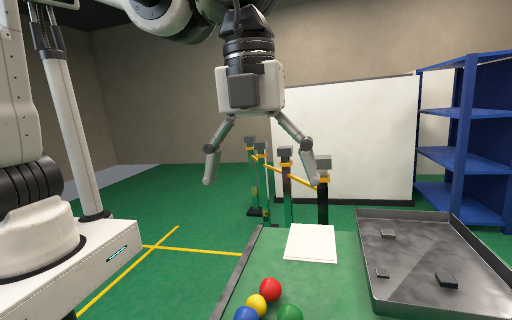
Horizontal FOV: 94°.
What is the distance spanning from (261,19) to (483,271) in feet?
3.399

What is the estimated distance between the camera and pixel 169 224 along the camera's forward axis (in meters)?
3.054

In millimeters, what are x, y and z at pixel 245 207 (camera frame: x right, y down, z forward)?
(-147, 667, 3359)

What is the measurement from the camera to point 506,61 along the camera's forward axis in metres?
2.231

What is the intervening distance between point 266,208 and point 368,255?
1700 millimetres

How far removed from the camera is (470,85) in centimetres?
204.5

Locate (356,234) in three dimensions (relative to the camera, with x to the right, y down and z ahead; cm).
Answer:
(44.3, 32.8, 105.4)

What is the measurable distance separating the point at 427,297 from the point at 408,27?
5322 millimetres

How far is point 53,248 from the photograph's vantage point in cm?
52.3

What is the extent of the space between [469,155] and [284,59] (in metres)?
3.733

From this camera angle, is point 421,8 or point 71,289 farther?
point 421,8

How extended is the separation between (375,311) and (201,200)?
3.327 m

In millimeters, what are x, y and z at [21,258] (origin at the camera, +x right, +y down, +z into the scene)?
(-477, 200, 486)

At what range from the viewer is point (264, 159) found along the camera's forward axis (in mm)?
2440

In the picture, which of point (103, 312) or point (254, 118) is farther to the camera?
point (254, 118)

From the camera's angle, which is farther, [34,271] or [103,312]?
[103,312]

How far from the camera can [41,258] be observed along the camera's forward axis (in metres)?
0.507

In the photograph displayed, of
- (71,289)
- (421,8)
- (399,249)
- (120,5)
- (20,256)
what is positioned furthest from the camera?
(421,8)

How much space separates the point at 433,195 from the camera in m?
2.946

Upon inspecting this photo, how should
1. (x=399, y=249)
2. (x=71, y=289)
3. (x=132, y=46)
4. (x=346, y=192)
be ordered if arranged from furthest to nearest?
(x=132, y=46)
(x=346, y=192)
(x=399, y=249)
(x=71, y=289)

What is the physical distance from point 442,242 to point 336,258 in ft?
1.432

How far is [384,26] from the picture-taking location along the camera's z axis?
4587mm

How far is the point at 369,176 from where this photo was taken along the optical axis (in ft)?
9.905
